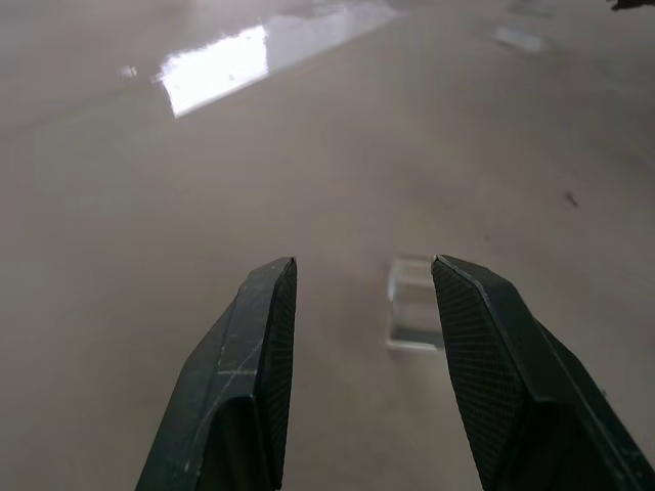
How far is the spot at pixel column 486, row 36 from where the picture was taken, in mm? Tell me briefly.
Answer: About 271 millimetres.
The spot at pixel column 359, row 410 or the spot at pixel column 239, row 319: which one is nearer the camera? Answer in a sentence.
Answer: That would be the spot at pixel column 239, row 319.
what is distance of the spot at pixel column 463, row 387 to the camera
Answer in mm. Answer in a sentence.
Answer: Its depth is about 79 millimetres.
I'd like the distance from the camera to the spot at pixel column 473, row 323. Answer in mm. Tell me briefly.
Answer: Somewhere near 75 millimetres.
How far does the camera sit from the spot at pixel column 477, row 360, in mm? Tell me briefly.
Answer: 72 millimetres, roughly.
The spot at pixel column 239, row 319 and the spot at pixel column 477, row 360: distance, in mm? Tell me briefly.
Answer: Just about 43 millimetres.
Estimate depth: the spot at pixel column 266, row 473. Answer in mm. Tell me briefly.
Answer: Roughly 65 millimetres.
